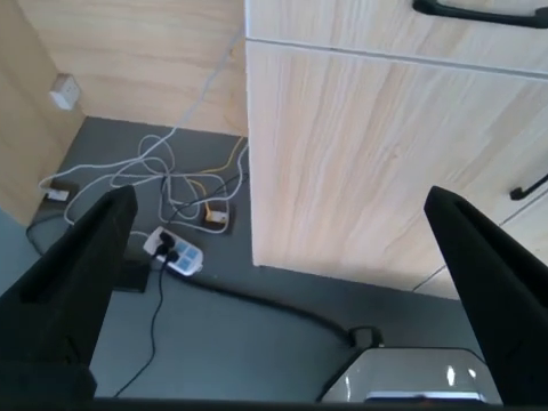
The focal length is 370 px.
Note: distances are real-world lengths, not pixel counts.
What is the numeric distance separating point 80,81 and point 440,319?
124.3 centimetres

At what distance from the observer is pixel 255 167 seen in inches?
25.15

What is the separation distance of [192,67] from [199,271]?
560 millimetres

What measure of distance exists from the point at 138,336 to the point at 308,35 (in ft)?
2.829

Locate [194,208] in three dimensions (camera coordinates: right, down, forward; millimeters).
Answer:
(-234, 9, 1133)

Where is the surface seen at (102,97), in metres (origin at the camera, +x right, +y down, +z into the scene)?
(-0.543, -0.341, 1.201)

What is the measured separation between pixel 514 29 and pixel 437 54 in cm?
6.7

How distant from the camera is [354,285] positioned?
107.0 centimetres

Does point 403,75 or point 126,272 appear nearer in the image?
point 403,75

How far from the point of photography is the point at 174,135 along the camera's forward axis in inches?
49.03

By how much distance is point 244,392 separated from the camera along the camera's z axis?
939 millimetres

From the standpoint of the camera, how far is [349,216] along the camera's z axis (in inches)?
28.96

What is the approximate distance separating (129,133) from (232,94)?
1.269 ft

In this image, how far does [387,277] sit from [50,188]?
100.3 cm

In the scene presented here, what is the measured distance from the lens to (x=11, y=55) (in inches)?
37.99

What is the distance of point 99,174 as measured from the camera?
1176 millimetres

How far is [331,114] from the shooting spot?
1.682 ft

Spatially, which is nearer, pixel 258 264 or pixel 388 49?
pixel 388 49

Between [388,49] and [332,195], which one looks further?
[332,195]

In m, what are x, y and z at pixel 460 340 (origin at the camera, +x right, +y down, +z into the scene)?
(0.487, 0.354, 1.022)

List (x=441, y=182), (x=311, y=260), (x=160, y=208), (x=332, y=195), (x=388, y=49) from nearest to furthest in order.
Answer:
(x=388, y=49)
(x=441, y=182)
(x=332, y=195)
(x=311, y=260)
(x=160, y=208)

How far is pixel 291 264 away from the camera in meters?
0.996

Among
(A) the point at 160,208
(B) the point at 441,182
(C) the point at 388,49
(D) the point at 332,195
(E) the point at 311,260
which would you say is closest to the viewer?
(C) the point at 388,49
